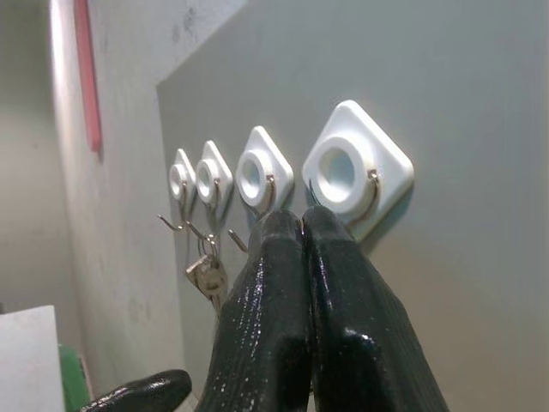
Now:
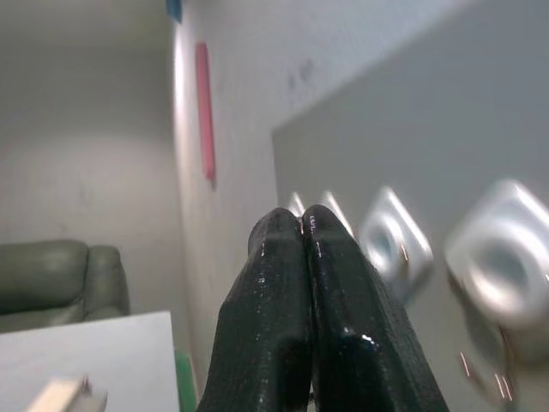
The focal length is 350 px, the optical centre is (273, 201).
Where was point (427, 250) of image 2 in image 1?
[289, 172]
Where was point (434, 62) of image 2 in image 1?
[293, 0]
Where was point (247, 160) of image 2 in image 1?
[134, 122]
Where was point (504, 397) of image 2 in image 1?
hidden
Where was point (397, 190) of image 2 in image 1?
[265, 125]
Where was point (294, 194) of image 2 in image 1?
[180, 151]
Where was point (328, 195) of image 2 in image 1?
[211, 144]
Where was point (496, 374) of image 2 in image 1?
hidden
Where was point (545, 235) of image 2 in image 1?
[367, 137]
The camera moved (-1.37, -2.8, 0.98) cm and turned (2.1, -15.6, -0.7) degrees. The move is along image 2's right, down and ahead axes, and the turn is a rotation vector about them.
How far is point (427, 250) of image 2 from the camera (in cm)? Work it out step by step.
Same point in image 1: (289, 172)
Lens distortion: small
Without the rotation = (289, 172) rotated by (-2.1, 15.6, 0.7) degrees = (388, 185)
Shift in y = 185 - 250 = -65 px
Pixels from centre = 185 - 201 = -16 px
Depth = (focal length * move down - pixels from centre * move ahead) / shift = (350 * (-2.8) - (-16) * 0.98) / (-65) = (-980 - (-15.68)) / (-65) = -964.32 / (-65) = 14.8 cm
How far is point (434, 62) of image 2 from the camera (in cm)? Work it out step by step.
Same point in image 1: (293, 0)
Lens distortion: small
Without the rotation = (293, 0) rotated by (-2.1, 15.6, 0.7) degrees = (394, 7)
Shift in y = 7 - 62 = -55 px
Pixels from centre = 7 - 201 = -194 px
Depth = (focal length * move down - pixels from centre * move ahead) / shift = (350 * (-2.8) - (-194) * 0.98) / (-55) = (-980 - (-190.12)) / (-55) = -789.88 / (-55) = 14.4 cm
